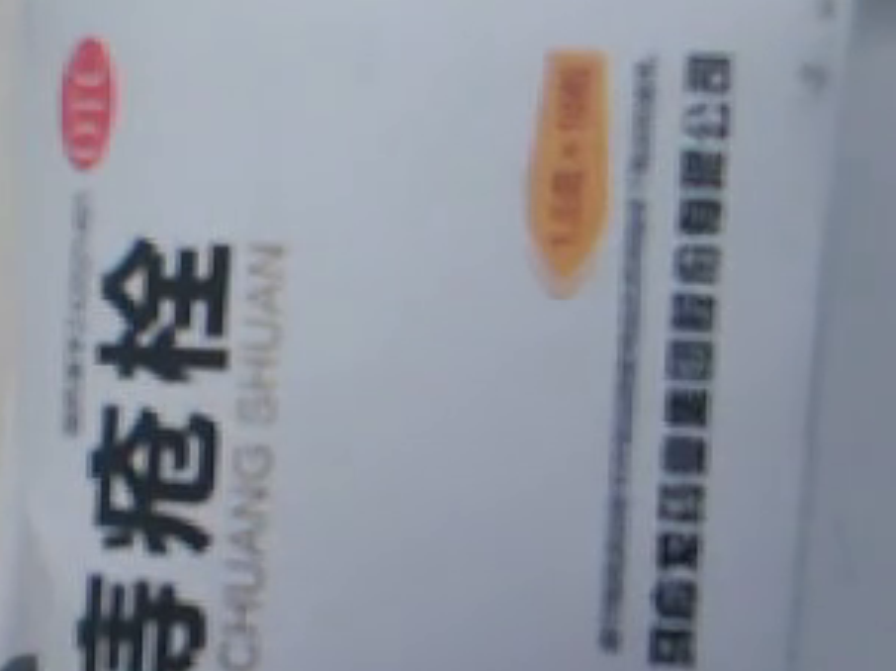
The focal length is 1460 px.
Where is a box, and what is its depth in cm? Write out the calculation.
Pixel: (422, 241)
Endpoints: (32, 538), (794, 560)
Size in pixels = sqrt((794 - 32)**2 + (560 - 538)**2) = 762 px
Real size ~ 4.7 cm
Distance from the camera = focal length * real size / size in pixels = 1460 * 4.7 / 762 = 9.0 cm
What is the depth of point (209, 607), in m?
0.091
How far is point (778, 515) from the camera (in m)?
0.088
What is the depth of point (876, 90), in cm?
24.5
